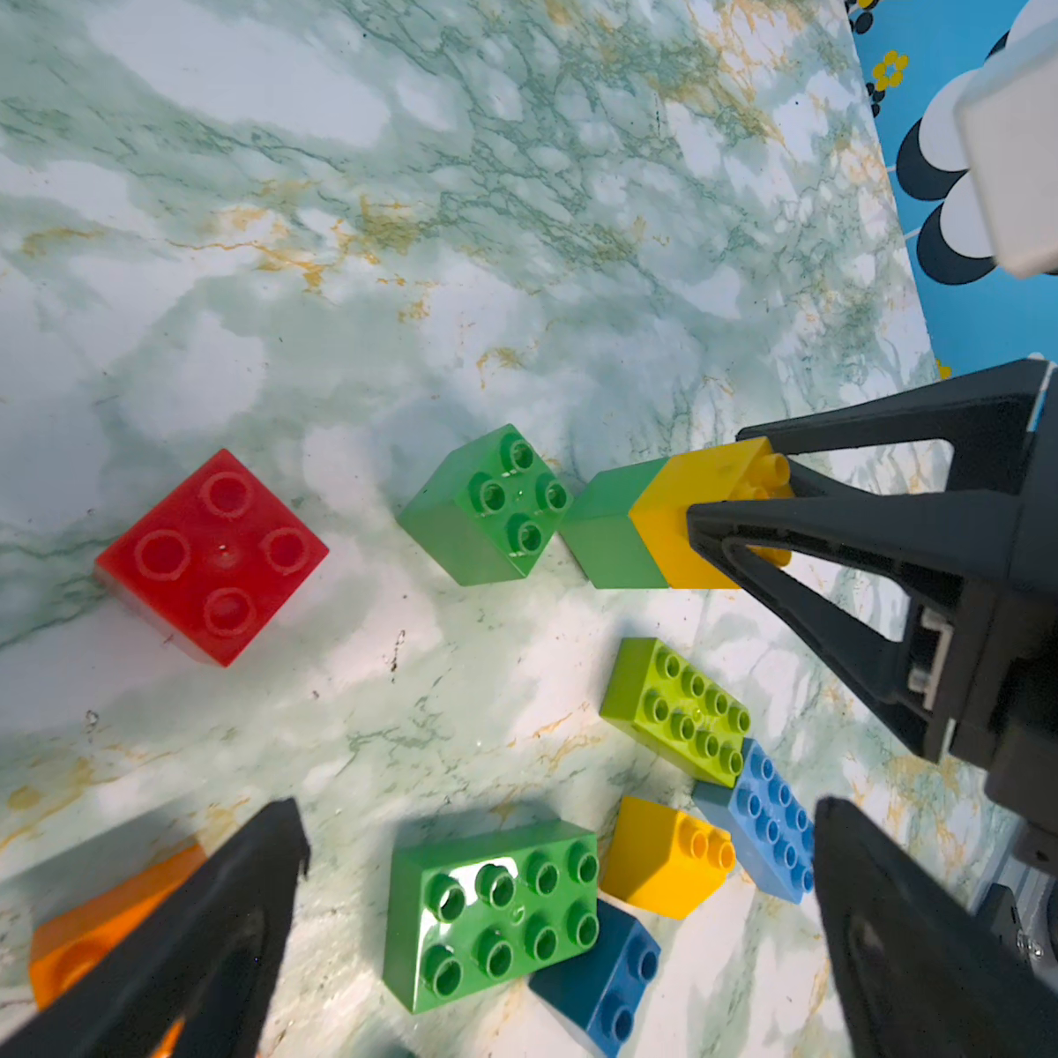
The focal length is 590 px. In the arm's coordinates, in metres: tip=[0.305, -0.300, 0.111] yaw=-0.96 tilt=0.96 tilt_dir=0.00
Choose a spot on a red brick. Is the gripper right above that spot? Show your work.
Red brick: pixel (214, 555)
Where the gripper would land: (328, 763)
Error right in the picture ≈ -0.043 m
Error up in the picture ≈ 0.046 m
Picture right, in the arm's axes = (cos(yaw), sin(yaw)) = (cos(-0.96), sin(-0.96)) = (0.574, -0.819)
Picture up, in the arm's axes = (-sin(yaw), cos(yaw)) = (0.819, 0.574)
Move = error right × picture right + error up × picture up = -0.043 × (0.574, -0.819) + 0.046 × (0.819, 0.574) = (0.013, 0.062) m
Target = tip + move = (0.305, -0.300) + (0.013, 0.062) = (0.318, -0.238) m
Length of the move = √(0.013² + 0.062²) = 0.063 m
Lined up (within 0.02 m)? 0.063 ≥ 0.02, so no
